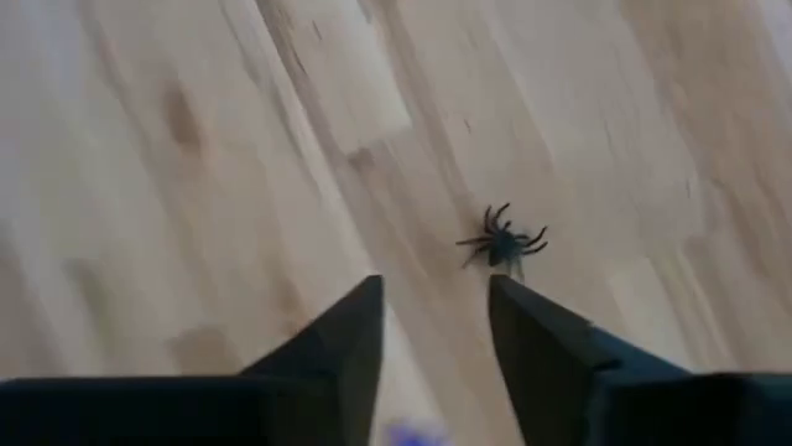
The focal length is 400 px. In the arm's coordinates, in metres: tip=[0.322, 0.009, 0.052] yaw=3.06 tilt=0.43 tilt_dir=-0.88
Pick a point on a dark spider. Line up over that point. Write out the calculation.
Dark spider: pixel (507, 247)
Going straight down, the gripper lands at: (474, 259)
Error right in the picture ≈ 0.013 m
Error up in the picture ≈ 0.006 m
Picture right, in the arm's axes = (cos(yaw), sin(yaw)) = (cos(3.06), sin(3.06)) = (-0.997, 0.082)
Picture up, in the arm's axes = (-sin(yaw), cos(yaw)) = (-0.082, -0.997)
Move = error right × picture right + error up × picture up = 0.013 × (-0.997, 0.082) + 0.006 × (-0.082, -0.997) = (-0.013, -0.005) m
New position = tip + move = (0.322, 0.009) + (-0.013, -0.005) = (0.309, 0.004) m
Length of the move = √((-0.013)² + (-0.005)²) = 0.014 m
Already lined up (within 0.02 m)? 0.014 < 0.02, so yes
